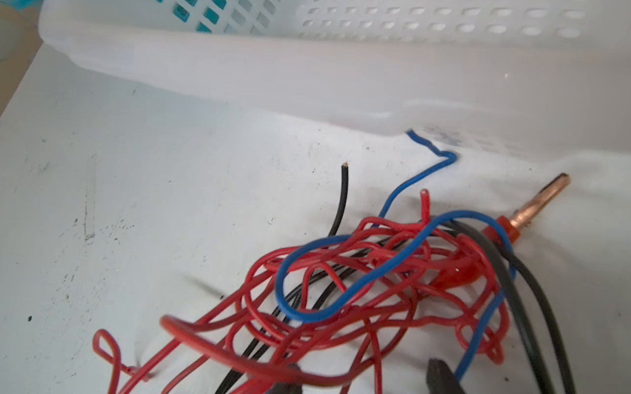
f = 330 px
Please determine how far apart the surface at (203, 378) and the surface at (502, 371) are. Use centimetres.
Roughly 15.6 cm.
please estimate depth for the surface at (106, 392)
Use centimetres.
It's 23.2 cm away.
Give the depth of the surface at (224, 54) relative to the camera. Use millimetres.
Estimated at 85 mm.
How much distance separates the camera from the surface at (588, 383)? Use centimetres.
I'd estimate 10.1 cm.
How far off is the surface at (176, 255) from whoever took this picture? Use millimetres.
Somewhere near 236 mm.
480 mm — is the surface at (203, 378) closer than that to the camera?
Yep.
